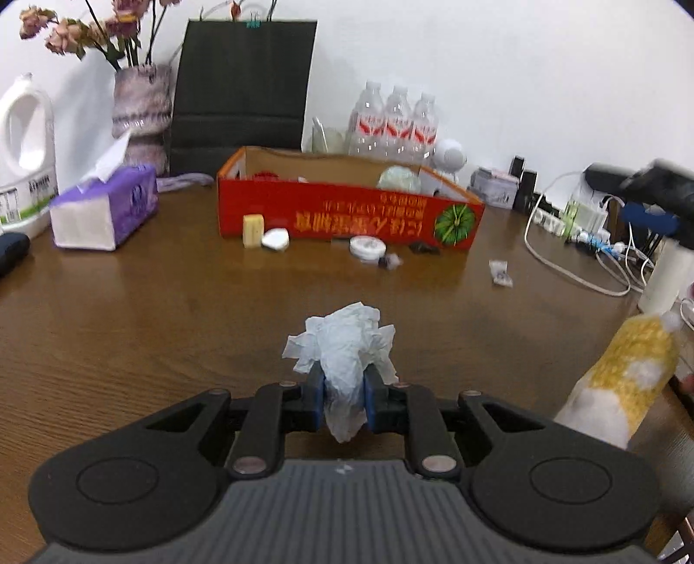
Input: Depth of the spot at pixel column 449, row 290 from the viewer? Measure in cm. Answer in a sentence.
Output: The camera is 32.2 centimeters from the spot at pixel column 449, row 290.
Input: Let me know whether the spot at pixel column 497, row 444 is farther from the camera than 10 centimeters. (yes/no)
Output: no
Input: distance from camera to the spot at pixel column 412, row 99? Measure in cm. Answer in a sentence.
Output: The spot at pixel column 412, row 99 sits about 63.5 centimeters away.
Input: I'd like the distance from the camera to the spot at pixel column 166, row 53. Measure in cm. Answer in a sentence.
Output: That's 47.6 centimeters.
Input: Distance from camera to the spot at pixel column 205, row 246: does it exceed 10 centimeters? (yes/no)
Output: yes
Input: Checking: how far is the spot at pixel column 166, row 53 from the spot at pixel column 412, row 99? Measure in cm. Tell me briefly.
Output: Approximately 56.8 centimeters.
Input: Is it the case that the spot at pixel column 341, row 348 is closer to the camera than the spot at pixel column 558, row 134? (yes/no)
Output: yes
